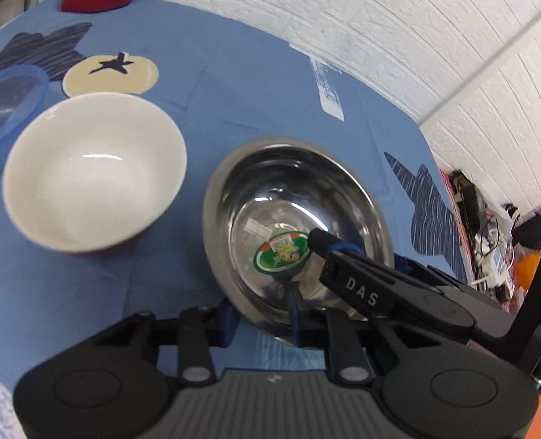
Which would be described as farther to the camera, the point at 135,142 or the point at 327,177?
the point at 327,177

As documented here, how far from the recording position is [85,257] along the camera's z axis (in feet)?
0.47

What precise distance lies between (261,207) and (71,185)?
14.0cm

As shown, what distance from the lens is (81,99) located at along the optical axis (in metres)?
0.13

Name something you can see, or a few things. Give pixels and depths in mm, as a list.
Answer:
- steel bowl (297, 192): 209 mm
- blue tablecloth (254, 81): 314 mm
- white bowl (93, 169): 156 mm

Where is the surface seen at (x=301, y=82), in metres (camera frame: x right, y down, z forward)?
(0.046, -0.206, 0.368)

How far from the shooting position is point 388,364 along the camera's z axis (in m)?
0.07

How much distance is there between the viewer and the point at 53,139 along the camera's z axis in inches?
4.89

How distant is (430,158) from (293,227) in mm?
434

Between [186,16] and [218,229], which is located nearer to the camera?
[218,229]

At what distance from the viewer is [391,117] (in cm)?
47.6

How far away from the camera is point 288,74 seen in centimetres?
36.5

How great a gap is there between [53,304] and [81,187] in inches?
3.16

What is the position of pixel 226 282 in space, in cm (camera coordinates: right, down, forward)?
(-2.2, 3.0, 12.7)

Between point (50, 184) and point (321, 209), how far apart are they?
7.96 inches

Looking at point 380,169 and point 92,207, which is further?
point 380,169

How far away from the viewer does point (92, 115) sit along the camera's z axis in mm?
138

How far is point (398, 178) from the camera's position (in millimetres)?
362
